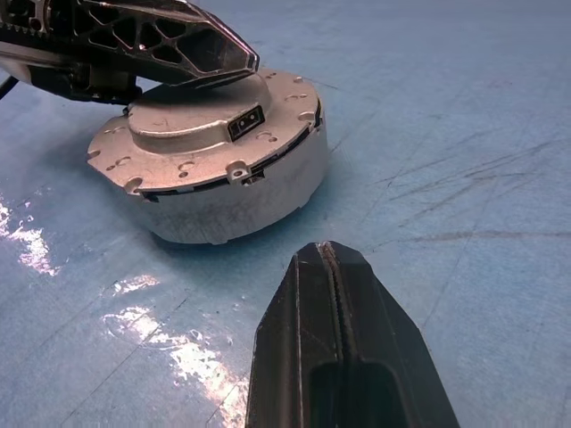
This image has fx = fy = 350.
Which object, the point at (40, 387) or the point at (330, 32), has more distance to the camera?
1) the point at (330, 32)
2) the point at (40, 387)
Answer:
1
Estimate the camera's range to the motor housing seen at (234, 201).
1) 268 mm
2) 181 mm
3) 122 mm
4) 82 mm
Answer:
3
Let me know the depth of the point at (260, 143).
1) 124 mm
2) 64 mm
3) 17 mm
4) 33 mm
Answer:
1
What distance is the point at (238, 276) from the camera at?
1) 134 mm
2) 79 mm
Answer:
1
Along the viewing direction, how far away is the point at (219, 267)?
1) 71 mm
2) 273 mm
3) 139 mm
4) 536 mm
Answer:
3
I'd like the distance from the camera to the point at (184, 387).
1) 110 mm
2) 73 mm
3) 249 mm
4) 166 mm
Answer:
1
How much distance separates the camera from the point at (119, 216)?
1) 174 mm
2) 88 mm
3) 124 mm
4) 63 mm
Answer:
1
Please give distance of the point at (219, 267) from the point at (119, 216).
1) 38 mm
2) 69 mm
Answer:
2
